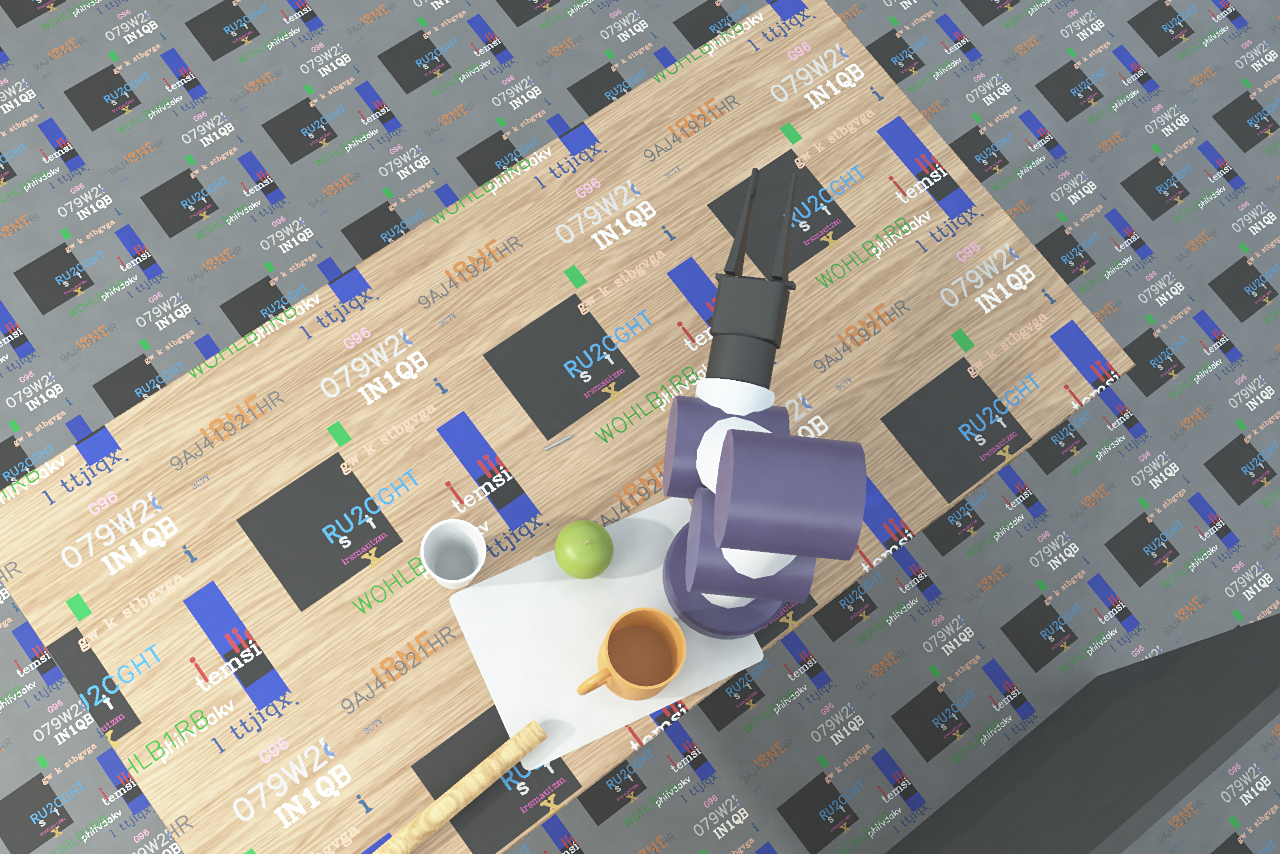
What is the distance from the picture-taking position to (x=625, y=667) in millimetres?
1700

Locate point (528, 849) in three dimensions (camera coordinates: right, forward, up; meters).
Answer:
(-0.171, 2.357, -0.647)

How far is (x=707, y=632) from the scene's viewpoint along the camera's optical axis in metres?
1.700

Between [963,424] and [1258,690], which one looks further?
[963,424]

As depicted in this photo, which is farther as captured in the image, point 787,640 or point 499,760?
point 787,640

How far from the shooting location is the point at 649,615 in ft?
5.411

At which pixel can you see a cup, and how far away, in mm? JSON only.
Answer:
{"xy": [453, 552], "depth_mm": 1718}

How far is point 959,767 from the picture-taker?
2461 mm

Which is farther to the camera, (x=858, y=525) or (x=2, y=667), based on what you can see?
(x=2, y=667)

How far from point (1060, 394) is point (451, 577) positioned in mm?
758

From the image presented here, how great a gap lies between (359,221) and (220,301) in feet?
0.882

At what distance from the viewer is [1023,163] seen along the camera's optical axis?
278.7cm

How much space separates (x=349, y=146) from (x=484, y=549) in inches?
48.90

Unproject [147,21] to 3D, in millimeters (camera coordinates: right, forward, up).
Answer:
(-860, 2690, 708)

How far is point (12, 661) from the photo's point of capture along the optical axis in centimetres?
235.9

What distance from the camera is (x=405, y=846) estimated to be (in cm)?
160.2

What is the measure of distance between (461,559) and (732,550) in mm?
366

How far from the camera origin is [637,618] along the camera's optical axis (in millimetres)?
1670
